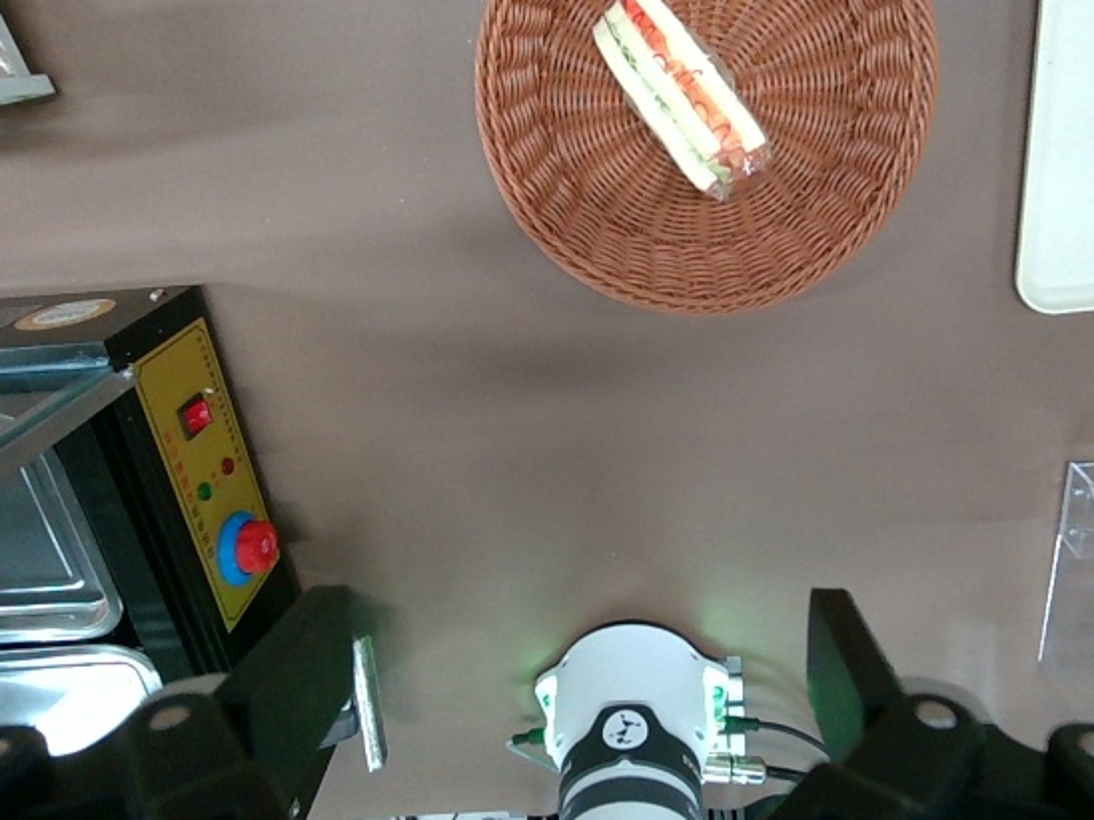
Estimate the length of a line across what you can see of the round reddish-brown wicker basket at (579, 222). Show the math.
Physical span ≈ 29.0 cm
Edges: (476, 87), (935, 87)
Span in pixels = 935 - 476 = 459 px
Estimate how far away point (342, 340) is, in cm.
62.0
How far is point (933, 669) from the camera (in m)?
0.763
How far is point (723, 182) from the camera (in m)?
0.438
